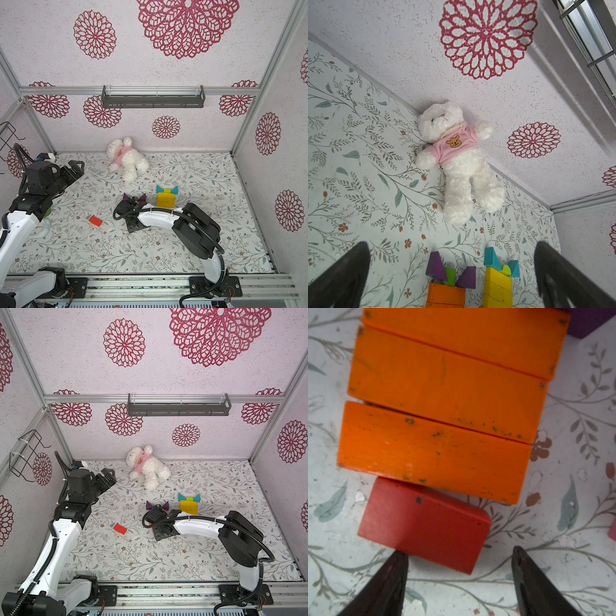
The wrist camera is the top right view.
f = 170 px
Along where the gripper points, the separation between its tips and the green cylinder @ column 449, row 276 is 0.16 meters.
